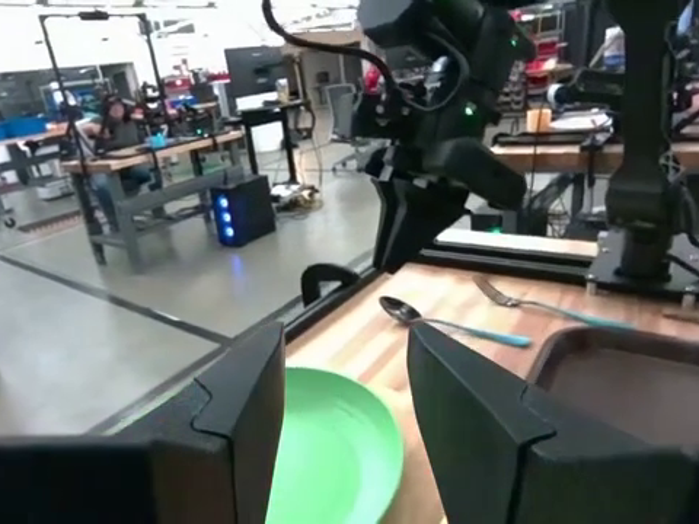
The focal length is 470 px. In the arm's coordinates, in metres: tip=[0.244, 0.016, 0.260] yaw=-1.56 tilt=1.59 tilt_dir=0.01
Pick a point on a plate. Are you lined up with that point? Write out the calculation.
Plate: pixel (341, 444)
Spot straight below the gripper: below the image
Error right in the image: about -0.005 m
Error up in the image: about 0.273 m
Image right, in the arm's axes = (cos(yaw), sin(yaw)) = (cos(-1.56), sin(-1.56)) = (0.011, -1.000)
Image up, in the arm's axes = (-sin(yaw), cos(yaw)) = (1.000, 0.011)
Move = error right * image right + error up * image up = -0.005 * (0.011, -1.000) + 0.273 * (1.000, 0.011) = (0.273, 0.008) m
Target = tip + move = (0.244, 0.016) + (0.273, 0.008) = (0.517, 0.024) m
Distance to move = sqrt(0.273^2 + 0.008^2) = 0.273 m
Lined up (within 0.02 m)? 0.273 >= 0.02, so no
